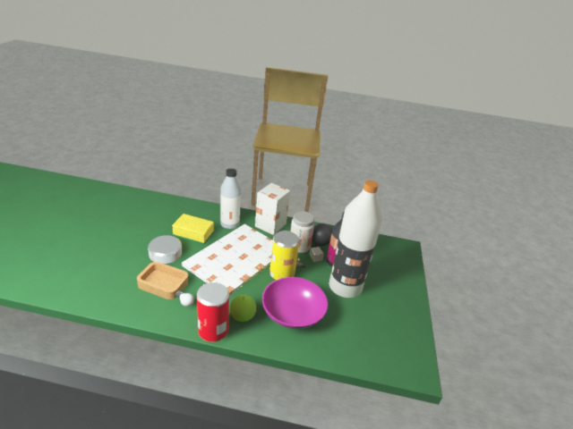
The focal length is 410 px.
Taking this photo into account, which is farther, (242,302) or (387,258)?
(387,258)

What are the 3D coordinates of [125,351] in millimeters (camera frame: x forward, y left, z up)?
(1814, 715, -612)

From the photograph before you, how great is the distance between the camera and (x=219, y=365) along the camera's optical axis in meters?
1.81

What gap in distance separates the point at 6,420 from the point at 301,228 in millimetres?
733

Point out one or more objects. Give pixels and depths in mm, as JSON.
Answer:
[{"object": "can", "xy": [284, 255], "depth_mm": 1001}, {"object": "bottle", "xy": [356, 242], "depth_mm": 933}]

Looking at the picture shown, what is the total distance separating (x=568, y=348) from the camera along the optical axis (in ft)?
6.85

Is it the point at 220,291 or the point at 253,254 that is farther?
the point at 253,254

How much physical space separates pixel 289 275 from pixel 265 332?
0.18 m

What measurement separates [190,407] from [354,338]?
0.53 meters

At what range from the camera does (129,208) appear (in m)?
1.25

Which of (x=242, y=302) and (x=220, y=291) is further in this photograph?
(x=242, y=302)

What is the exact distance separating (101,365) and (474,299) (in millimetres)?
1952

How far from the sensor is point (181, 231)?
114.5 centimetres

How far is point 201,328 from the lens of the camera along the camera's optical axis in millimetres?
863

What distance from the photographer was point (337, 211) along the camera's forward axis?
2.92 metres

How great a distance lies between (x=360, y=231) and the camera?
914 millimetres

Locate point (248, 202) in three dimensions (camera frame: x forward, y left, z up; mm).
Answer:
(2896, 270, 86)

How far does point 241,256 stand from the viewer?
1.11 metres
